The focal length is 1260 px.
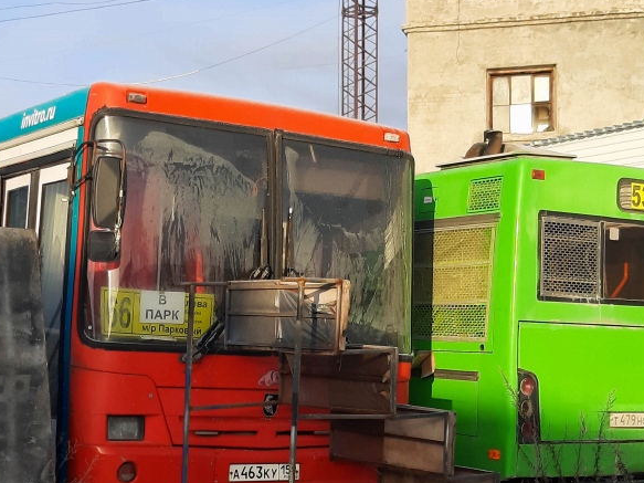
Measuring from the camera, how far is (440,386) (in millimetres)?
11019

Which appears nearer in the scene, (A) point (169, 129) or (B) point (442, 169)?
(A) point (169, 129)

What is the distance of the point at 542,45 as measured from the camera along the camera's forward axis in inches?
1106

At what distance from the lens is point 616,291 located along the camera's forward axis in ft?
35.8

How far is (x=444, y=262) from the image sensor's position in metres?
11.2

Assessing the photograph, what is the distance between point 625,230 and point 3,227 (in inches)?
213

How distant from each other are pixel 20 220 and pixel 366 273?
2.63 m

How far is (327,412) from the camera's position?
9354 millimetres

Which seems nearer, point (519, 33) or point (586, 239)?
point (586, 239)

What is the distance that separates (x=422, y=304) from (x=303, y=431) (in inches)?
97.2

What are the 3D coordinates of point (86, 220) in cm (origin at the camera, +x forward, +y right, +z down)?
(840, -158, -14)

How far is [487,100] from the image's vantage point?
1124 inches

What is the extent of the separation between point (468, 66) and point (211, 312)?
20801 millimetres

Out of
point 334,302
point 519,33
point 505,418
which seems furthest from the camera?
point 519,33

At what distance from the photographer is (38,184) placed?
30.0 ft

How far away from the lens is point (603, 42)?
27531mm

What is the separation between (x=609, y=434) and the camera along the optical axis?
10824 millimetres

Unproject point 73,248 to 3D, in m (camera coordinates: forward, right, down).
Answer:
(8.49, -1.69, 0.05)

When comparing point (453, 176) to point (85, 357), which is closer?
point (85, 357)

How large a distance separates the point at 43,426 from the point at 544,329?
14.7 ft

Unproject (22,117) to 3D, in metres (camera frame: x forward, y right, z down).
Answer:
(9.55, -2.30, -0.95)

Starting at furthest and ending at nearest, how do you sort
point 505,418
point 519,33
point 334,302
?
1. point 519,33
2. point 505,418
3. point 334,302

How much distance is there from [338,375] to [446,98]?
20.3 metres
